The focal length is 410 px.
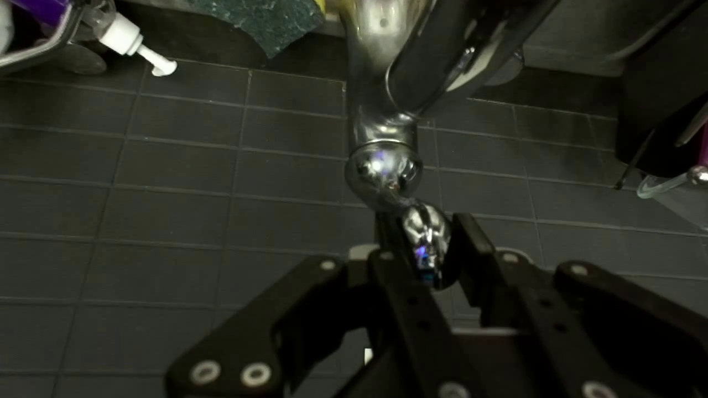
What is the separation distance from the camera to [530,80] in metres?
0.446

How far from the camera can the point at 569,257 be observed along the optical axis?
411 millimetres

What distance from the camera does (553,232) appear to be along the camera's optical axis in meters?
0.420

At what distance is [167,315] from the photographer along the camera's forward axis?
319 millimetres

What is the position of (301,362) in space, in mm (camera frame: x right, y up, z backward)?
(-14, -43, -106)

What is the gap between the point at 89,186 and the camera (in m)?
0.349

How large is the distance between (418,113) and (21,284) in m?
0.327

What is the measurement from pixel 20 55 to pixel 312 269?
24.3 centimetres

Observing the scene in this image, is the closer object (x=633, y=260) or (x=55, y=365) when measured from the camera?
(x=55, y=365)

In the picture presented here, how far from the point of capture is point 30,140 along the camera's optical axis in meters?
0.357

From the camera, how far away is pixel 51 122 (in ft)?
1.203

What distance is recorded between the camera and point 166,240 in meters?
0.342

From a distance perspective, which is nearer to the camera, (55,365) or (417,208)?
(417,208)

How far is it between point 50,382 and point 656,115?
0.468 m

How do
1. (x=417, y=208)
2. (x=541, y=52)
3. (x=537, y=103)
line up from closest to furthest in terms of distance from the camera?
(x=417, y=208) → (x=541, y=52) → (x=537, y=103)

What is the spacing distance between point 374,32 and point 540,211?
267 mm

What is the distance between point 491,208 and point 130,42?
363mm

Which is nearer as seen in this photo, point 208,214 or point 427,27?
point 427,27

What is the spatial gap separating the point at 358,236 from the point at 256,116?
0.160m

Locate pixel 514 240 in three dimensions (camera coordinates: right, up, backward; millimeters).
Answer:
(159, -41, -408)

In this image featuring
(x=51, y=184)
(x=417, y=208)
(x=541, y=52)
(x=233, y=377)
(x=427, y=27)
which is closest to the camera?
(x=233, y=377)

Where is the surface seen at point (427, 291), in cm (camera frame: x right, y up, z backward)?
(1.8, -2.3, -10.1)

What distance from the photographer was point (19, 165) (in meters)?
0.347
